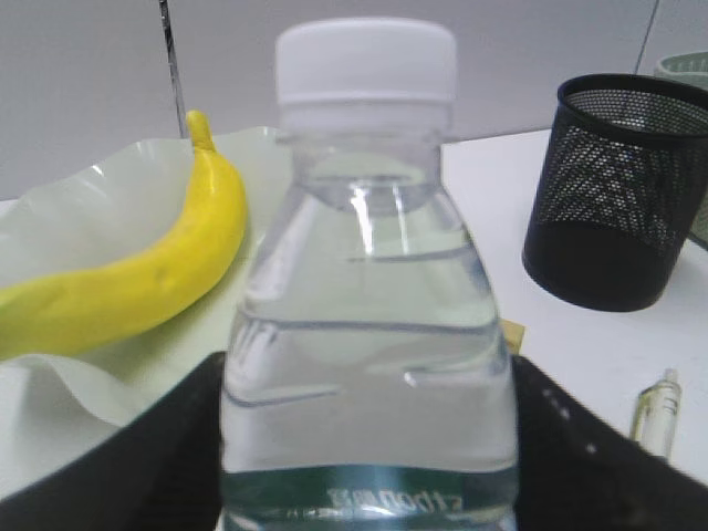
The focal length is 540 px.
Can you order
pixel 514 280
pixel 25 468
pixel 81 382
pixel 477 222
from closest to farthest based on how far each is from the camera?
pixel 81 382
pixel 25 468
pixel 514 280
pixel 477 222

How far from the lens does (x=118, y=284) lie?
0.754 feet

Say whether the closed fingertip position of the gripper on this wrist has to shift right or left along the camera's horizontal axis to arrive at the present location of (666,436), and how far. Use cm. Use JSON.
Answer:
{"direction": "right", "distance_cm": 12.2}

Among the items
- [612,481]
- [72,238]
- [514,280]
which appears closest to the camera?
[612,481]

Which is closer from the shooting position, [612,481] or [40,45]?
[612,481]

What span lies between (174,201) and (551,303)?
8.68 inches

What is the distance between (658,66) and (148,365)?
33.8 cm

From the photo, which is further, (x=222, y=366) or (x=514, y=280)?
(x=514, y=280)

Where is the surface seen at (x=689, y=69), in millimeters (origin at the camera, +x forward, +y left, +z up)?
(362, -221, 116)

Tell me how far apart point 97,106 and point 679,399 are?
370 mm

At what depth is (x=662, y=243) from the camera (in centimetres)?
26.9

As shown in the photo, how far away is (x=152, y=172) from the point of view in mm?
319

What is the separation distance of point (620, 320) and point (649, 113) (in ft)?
0.37

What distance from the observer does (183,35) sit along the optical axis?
1.162ft

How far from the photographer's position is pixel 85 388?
17.8 centimetres

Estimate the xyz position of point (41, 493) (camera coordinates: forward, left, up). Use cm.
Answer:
(6.8, 3.9, -3.1)

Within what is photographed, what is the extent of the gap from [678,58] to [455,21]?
0.494 ft

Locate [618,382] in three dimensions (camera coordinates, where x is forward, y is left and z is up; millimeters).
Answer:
(249, -120, -62)

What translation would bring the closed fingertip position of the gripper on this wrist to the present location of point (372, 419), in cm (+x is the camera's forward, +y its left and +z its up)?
(-2.9, -0.1, 0.2)

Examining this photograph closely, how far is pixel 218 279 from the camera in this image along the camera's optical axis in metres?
0.29

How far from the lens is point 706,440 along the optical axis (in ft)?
0.73

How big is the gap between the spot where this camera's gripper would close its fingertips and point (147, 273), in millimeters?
159

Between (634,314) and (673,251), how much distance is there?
0.04 m

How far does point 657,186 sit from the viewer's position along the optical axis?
24.8 centimetres

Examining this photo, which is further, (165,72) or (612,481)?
(165,72)

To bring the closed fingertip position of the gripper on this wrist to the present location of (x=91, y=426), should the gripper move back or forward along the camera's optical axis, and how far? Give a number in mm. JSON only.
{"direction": "forward", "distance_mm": 106}

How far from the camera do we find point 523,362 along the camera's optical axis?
0.11 m
